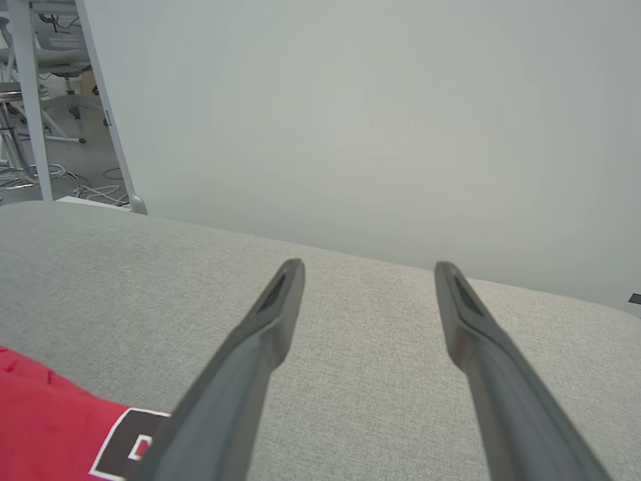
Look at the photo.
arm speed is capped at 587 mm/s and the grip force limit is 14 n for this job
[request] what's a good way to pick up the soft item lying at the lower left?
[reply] pinch a raised fold and lift gently
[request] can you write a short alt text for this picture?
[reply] a gripper's two grey fingers reach over a speckled grey surface with red fabric at one corner.
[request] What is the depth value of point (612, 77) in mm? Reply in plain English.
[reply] Roughly 396mm.
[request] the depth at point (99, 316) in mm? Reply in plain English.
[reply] Estimated at 353mm.
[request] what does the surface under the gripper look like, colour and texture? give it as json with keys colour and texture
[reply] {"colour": "grey", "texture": "finely speckled"}
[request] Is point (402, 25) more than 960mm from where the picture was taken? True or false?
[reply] false
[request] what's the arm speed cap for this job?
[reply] 587 mm/s
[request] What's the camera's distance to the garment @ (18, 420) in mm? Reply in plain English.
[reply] Looks like 229mm.
